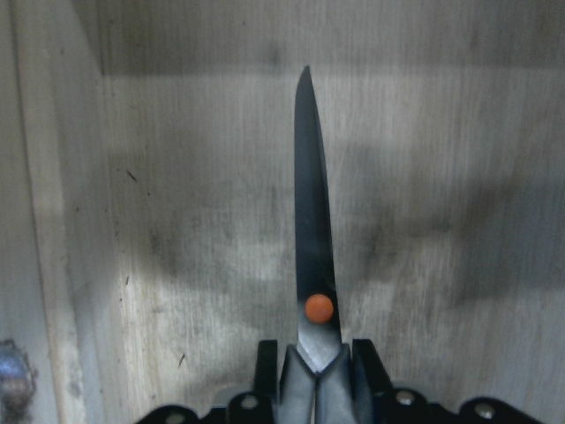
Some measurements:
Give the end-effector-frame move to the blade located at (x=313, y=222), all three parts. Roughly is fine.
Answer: left by 2 mm, up by 57 mm and back by 17 mm
